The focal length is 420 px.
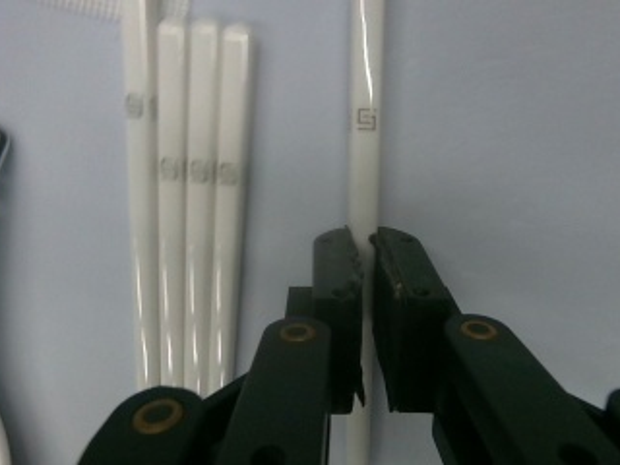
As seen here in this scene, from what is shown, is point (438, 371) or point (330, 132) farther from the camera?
point (330, 132)

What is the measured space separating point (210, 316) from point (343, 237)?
0.04 m

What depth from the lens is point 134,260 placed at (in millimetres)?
117

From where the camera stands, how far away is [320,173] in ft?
0.35

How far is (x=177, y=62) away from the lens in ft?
0.34

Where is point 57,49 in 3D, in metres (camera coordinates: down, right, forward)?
(-0.048, -0.066, 0.112)

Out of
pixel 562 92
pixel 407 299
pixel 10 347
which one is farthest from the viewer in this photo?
pixel 10 347

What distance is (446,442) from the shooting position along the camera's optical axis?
0.07 metres

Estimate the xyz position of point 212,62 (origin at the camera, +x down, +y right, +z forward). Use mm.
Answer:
(-41, -23, 101)

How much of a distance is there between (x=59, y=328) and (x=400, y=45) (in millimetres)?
124

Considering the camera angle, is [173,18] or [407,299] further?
[173,18]

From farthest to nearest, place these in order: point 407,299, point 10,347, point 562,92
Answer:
point 10,347 > point 562,92 > point 407,299

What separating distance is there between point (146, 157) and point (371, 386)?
80 millimetres

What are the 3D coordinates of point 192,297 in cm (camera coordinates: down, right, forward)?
(1.7, -3.1, 11.3)

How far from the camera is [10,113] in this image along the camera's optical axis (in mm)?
117

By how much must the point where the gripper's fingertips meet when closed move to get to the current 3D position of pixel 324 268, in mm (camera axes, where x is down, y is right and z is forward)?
(-2, -9, -30)

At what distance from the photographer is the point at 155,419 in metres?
0.06

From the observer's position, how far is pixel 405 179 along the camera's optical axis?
0.10 metres

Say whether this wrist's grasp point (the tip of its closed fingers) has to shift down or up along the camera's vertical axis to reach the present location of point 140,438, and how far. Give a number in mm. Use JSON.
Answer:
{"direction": "down", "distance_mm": 17}

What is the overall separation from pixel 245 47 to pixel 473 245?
0.07 metres

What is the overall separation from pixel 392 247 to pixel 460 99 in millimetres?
42

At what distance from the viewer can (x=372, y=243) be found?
0.10 metres

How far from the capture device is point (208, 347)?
0.12 metres

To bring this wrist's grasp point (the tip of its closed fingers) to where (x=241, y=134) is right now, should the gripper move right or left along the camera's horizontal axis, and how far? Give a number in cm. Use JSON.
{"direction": "left", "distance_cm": 2.9}

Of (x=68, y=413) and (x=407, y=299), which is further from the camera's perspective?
(x=68, y=413)

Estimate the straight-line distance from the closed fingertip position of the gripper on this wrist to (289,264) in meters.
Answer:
0.02

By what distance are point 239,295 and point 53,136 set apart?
67 millimetres
